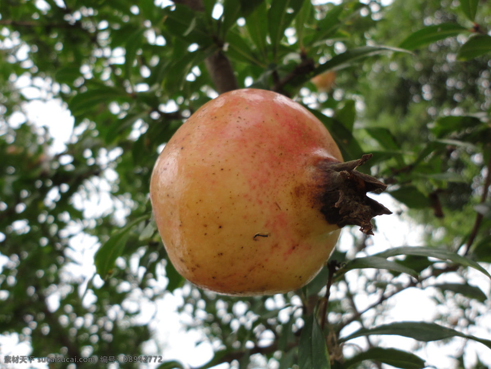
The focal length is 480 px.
width of the brown calyx tip at (350, 194)?
Just about 3 cm.
width of the pomegranate fruit at (256, 194)?
The pomegranate fruit at (256, 194): about 8 cm.
Looking at this photo, what's the depth of the pomegranate fruit at (256, 194)?
It's about 18 cm away.
Work out whether the thin twig at (328, 293) or the brown calyx tip at (350, 194) is the more distant one.
The thin twig is the more distant one.
